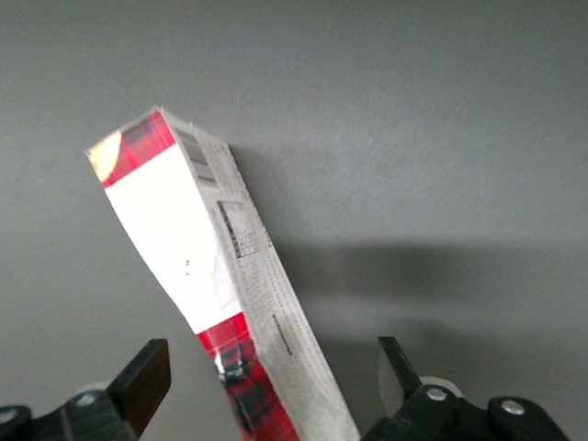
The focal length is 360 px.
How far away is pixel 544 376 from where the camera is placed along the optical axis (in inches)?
7.66

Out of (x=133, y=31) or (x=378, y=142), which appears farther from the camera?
(x=133, y=31)

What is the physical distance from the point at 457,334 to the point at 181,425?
0.195 m

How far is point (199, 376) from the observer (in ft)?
0.798

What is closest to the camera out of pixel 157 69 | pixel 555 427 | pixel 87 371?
pixel 555 427

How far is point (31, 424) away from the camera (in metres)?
0.099

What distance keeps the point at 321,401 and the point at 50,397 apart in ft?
0.731

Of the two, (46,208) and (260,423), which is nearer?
(260,423)

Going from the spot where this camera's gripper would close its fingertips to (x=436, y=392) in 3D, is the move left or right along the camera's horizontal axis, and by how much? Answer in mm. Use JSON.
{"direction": "right", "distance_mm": 53}

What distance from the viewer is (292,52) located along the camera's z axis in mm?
222

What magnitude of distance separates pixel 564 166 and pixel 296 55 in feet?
0.543

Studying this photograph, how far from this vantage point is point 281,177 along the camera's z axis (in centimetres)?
22.7

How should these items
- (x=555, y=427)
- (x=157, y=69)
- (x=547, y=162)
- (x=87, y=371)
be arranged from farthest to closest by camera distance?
(x=87, y=371) → (x=157, y=69) → (x=547, y=162) → (x=555, y=427)

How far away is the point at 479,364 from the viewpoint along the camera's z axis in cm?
20.3

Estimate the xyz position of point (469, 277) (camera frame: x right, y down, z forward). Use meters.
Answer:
(0.099, 0.030, 0.202)

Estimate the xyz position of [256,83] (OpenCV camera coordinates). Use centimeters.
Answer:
(-2.6, -9.1, 22.8)

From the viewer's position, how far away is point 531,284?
195 mm

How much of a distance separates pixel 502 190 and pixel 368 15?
12.9 centimetres

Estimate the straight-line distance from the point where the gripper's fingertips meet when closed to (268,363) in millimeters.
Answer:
17

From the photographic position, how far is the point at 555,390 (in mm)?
194

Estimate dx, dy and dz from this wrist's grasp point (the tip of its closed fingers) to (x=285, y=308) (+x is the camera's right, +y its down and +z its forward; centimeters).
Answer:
(0.6, -0.7, 3.4)

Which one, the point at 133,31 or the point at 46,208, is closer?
the point at 133,31

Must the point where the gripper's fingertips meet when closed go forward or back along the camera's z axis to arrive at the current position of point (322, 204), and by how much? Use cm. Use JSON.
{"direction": "forward", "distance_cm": 5.8}

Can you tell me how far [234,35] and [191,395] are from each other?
244 mm

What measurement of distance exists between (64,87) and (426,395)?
0.303m

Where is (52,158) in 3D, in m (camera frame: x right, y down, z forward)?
(-0.183, -0.050, 0.266)

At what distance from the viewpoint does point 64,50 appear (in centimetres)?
26.1
